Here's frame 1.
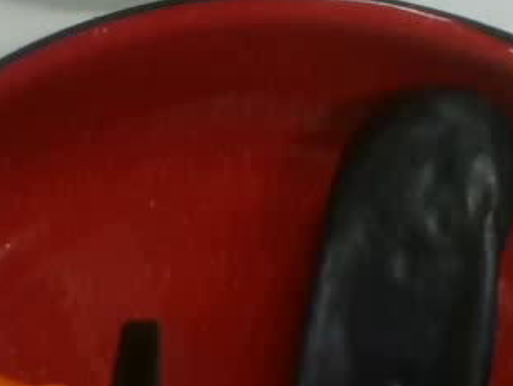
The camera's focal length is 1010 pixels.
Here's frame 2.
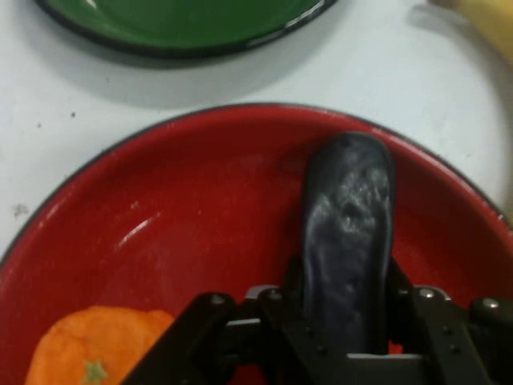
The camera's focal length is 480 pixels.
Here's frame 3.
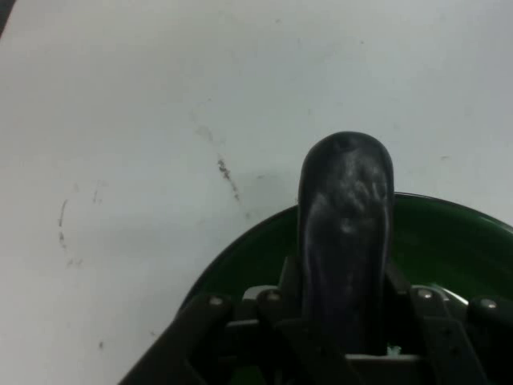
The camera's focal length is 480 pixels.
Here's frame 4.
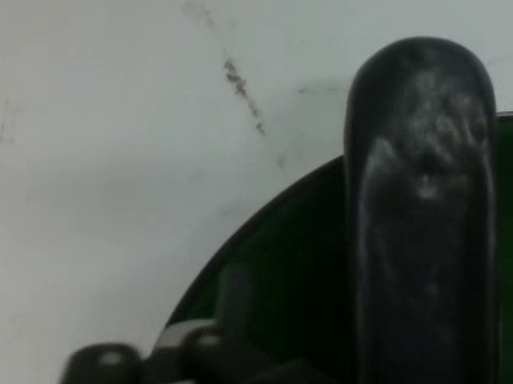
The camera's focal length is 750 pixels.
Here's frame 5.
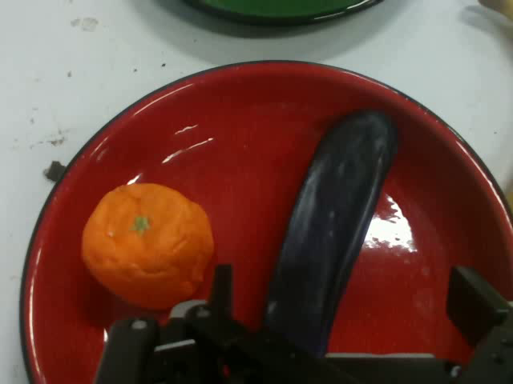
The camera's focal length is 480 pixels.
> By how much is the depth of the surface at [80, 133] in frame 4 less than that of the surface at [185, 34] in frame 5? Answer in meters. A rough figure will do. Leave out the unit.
0.06
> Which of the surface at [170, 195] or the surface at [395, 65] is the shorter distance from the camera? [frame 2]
surface at [170, 195]
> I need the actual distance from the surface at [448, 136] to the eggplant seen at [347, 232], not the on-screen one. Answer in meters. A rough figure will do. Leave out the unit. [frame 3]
0.21
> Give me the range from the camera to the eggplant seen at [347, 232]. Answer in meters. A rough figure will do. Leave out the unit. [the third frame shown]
0.16
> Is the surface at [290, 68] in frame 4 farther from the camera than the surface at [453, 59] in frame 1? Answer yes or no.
yes
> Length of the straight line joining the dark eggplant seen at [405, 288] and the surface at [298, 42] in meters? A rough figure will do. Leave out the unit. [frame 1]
0.07
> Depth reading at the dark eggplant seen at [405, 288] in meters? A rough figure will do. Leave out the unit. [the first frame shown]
0.21
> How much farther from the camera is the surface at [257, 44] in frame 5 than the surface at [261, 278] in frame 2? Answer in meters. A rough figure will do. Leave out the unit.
0.10
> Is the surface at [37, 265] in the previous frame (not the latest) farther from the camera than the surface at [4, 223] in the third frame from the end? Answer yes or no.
no
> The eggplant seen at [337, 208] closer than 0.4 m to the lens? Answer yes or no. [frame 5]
yes
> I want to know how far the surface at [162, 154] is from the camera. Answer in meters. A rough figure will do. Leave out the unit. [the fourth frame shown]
0.28
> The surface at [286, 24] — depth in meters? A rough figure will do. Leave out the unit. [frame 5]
0.31
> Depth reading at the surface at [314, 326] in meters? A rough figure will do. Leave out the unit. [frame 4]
0.22
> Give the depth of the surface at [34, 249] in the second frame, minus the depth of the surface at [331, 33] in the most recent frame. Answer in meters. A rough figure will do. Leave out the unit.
-0.13
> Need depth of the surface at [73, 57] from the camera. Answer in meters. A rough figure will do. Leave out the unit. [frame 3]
0.44
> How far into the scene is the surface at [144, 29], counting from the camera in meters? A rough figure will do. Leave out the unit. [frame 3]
0.45
